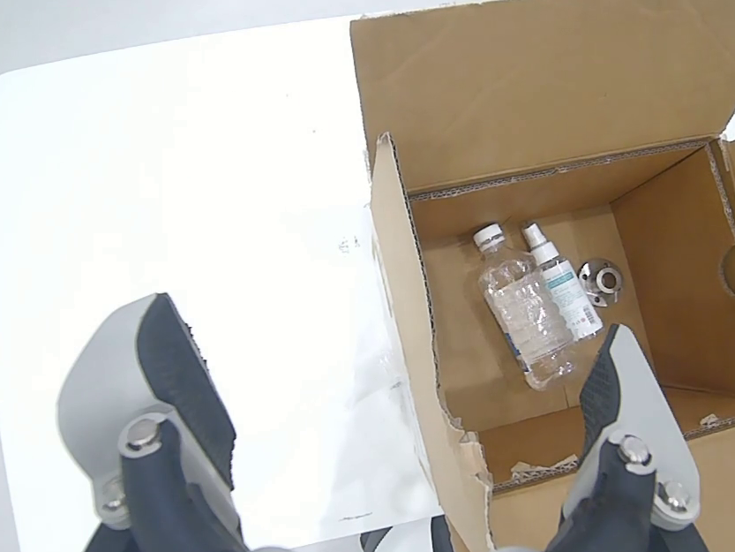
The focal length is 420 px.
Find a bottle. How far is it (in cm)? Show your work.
Pixel: (527, 320)
Edges: (495, 317), (548, 290)
Size in the image = √((548 − 495)² + (317 − 290)²) = 59 px
Physical size ≈ 6.4 cm
Distance from the camera = focal length × physical size / size in the image = 420 × 6.4 / 59 = 45.6 cm
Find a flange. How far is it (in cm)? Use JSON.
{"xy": [602, 277], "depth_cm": 48.3}
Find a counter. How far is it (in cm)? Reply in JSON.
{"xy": [158, 189], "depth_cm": 47.1}
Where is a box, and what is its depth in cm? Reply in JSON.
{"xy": [555, 101], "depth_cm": 29.5}
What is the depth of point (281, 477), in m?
0.454
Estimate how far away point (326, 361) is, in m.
0.470
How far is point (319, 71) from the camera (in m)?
0.497
